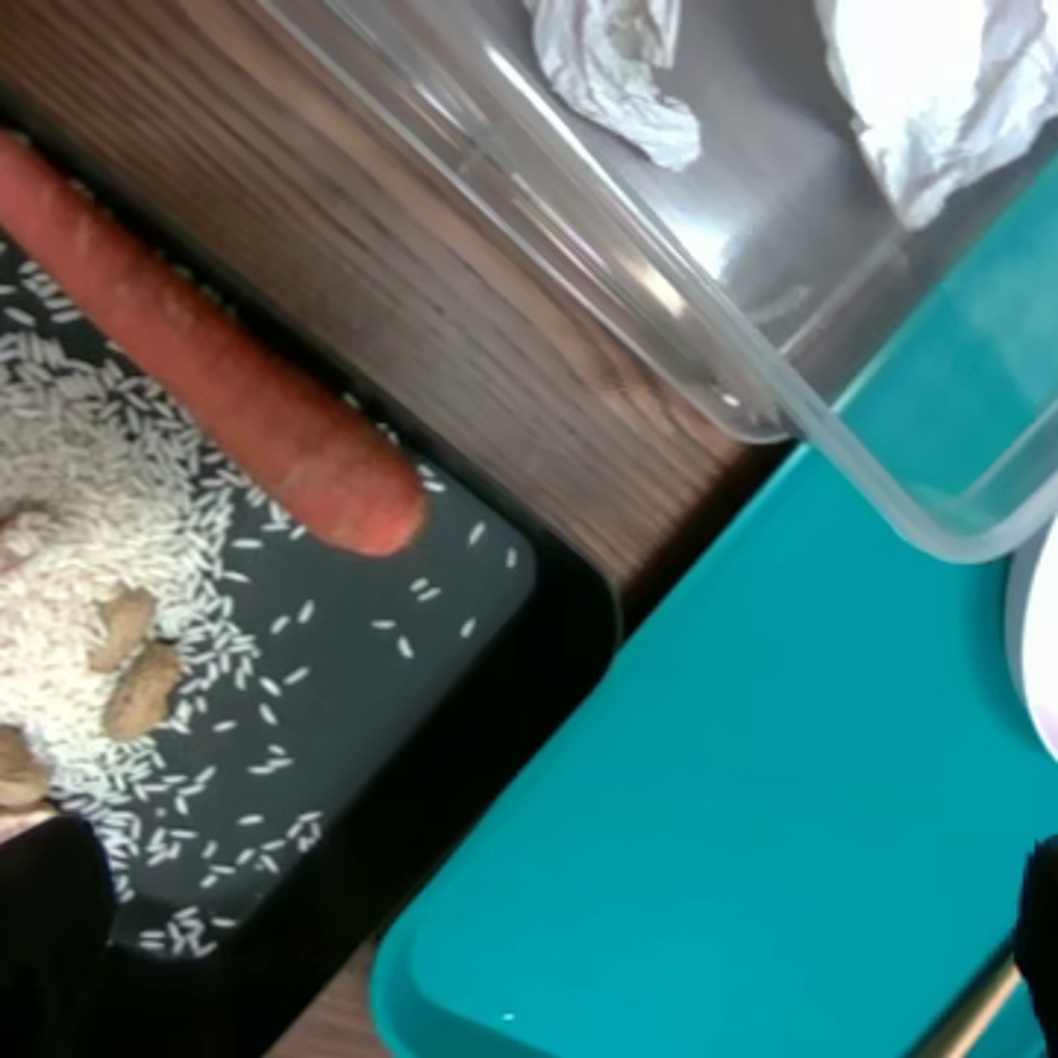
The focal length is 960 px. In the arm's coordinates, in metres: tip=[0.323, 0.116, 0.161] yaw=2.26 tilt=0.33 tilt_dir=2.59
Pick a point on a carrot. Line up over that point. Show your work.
Carrot: pixel (307, 445)
Where the gripper would land: (377, 480)
Error right in the image ≈ -0.015 m
Error up in the image ≈ 0.008 m
Image right, in the arm's axes = (cos(yaw), sin(yaw)) = (cos(2.26), sin(2.26)) = (-0.636, 0.772)
Image up, in the arm's axes = (-sin(yaw), cos(yaw)) = (-0.772, -0.636)
Move = error right * image right + error up * image up = -0.015 * (-0.636, 0.772) + 0.008 * (-0.772, -0.636) = (0.003, -0.017) m
New position = tip + move = (0.323, 0.116) + (0.003, -0.017) = (0.326, 0.099) m
Length of the move = sqrt(0.003^2 + (-0.017)^2) = 0.017 m
Already lined up (within 0.02 m)? 0.017 < 0.02, so yes
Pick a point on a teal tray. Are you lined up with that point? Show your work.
Teal tray: pixel (724, 891)
Where the gripper would land: (377, 480)
Error right in the image ≈ 0.116 m
Error up in the image ≈ -0.171 m
Image right, in the arm's axes = (cos(yaw), sin(yaw)) = (cos(2.26), sin(2.26)) = (-0.636, 0.772)
Image up, in the arm's axes = (-sin(yaw), cos(yaw)) = (-0.772, -0.636)
Move = error right * image right + error up * image up = 0.116 * (-0.636, 0.772) + (-0.171) * (-0.772, -0.636) = (0.058, 0.198) m
New position = tip + move = (0.323, 0.116) + (0.058, 0.198) = (0.381, 0.314) m
Length of the move = sqrt(0.058^2 + 0.198^2) = 0.206 m
Lined up (within 0.02 m)? 0.206 >= 0.02, so no
